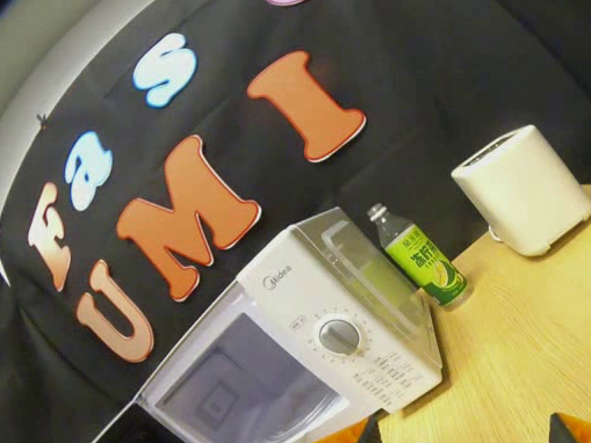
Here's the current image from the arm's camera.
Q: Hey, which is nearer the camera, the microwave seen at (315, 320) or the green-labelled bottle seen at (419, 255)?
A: The microwave.
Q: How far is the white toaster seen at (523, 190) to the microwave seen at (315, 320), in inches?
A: Roughly 11.8 in.
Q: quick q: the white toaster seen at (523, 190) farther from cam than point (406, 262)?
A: No.
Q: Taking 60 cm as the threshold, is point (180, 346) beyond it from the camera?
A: No.
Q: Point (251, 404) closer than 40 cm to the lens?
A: No.
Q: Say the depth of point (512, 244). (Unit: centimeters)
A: Roughly 44.1 cm.
